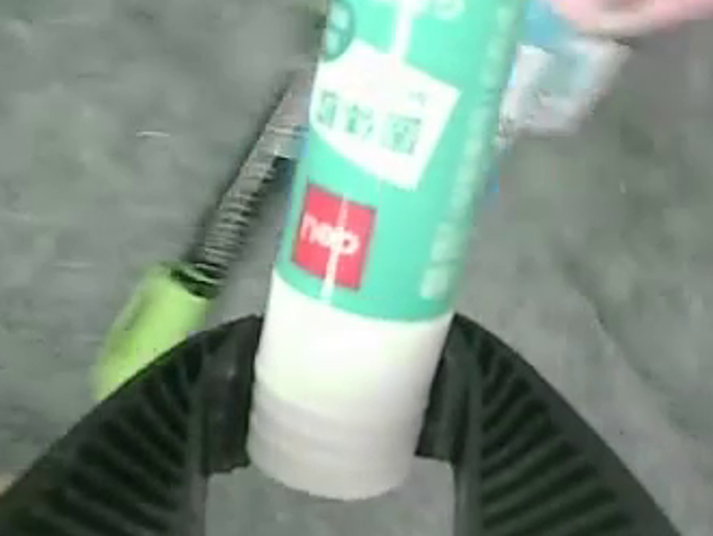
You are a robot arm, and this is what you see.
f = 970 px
Question: Find the real distance, not the image one, between the spot at pixel (370, 344) and the spot at pixel (126, 493). (in millimeters) Leave out the unit.
Answer: 33

Question: Point to a glue stick.
Answer: (422, 63)

Question: In this photo, does the spot at pixel (18, 288) lie less than 100 mm from the point the shot was taken from? Yes or no?
Answer: No

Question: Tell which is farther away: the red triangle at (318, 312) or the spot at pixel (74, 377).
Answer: Not in frame

